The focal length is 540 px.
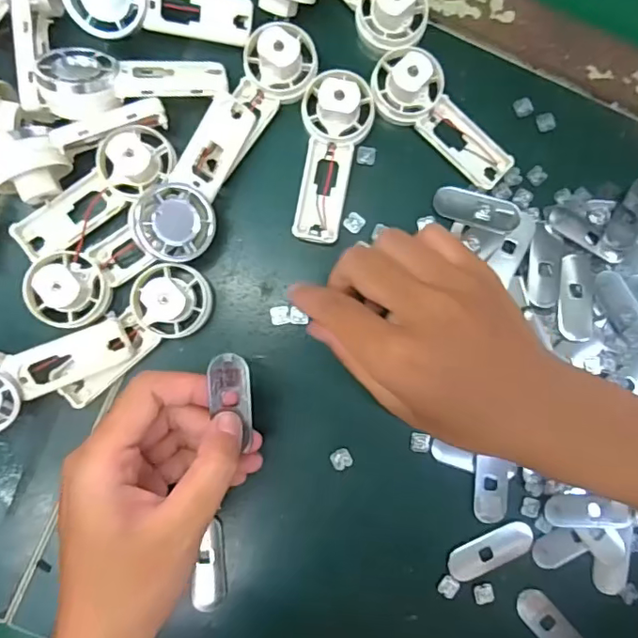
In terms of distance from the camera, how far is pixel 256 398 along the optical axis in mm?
311

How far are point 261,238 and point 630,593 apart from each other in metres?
0.290

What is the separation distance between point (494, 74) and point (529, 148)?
4.9 cm

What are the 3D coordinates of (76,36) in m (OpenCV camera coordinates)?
(-0.134, -0.157, 0.301)

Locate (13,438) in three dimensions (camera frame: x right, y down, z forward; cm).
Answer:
(-16.4, 6.4, 30.2)

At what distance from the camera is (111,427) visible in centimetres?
22.8

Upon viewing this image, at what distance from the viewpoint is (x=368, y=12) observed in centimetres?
29.7

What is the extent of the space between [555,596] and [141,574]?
0.746 feet

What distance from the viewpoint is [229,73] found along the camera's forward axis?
0.302 metres

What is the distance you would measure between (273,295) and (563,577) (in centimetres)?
22.9

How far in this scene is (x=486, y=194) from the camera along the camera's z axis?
1.005 feet

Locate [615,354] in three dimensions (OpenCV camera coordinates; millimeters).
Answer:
(168, 20, 298)

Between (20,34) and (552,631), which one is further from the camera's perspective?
(552,631)

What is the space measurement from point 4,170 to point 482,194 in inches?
9.89

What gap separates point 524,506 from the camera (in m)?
0.304

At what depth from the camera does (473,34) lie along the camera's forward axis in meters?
0.309

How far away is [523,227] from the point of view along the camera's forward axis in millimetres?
303

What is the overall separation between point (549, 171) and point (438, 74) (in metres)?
0.086

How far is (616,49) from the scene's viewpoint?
31.4cm
